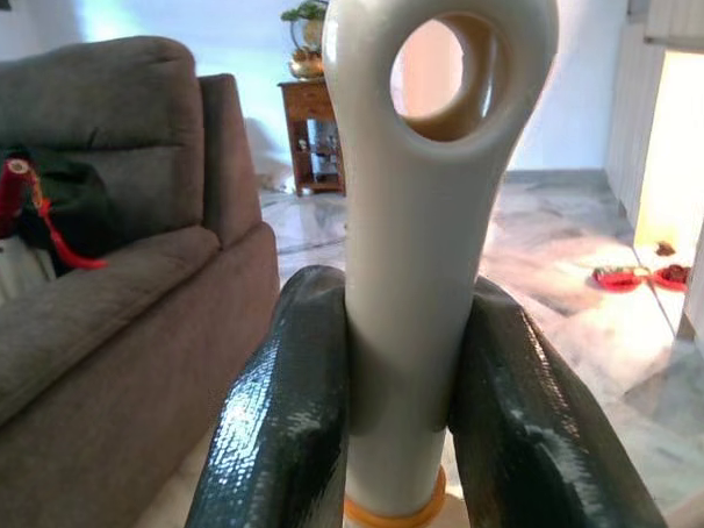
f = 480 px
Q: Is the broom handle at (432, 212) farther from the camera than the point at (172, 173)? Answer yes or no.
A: No
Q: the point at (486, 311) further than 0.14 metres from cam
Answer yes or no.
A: No
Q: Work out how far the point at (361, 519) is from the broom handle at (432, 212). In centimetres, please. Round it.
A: 7 centimetres
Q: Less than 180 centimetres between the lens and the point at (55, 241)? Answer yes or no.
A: Yes
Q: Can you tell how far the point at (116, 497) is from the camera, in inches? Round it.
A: 33 inches
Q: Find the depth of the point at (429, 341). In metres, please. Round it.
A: 0.07 metres
